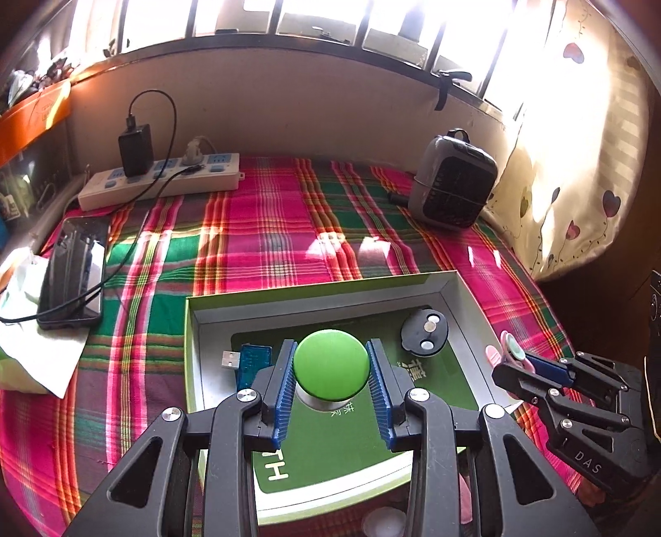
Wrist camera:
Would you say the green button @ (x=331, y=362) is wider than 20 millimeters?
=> yes
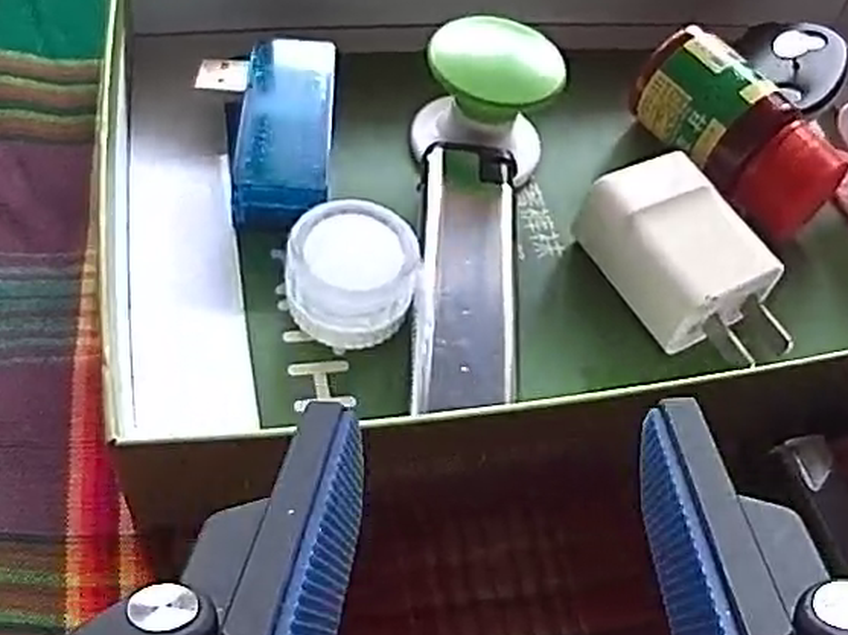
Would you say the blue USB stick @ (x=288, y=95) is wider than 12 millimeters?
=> yes
